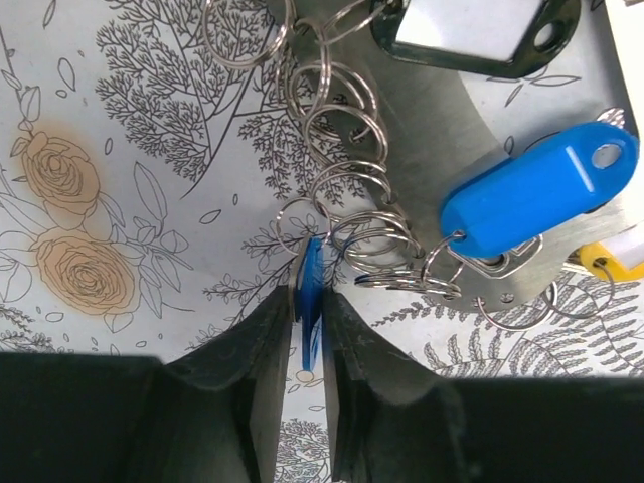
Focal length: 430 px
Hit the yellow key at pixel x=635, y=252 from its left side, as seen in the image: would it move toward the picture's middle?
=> no
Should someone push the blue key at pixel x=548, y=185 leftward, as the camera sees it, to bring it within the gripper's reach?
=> yes
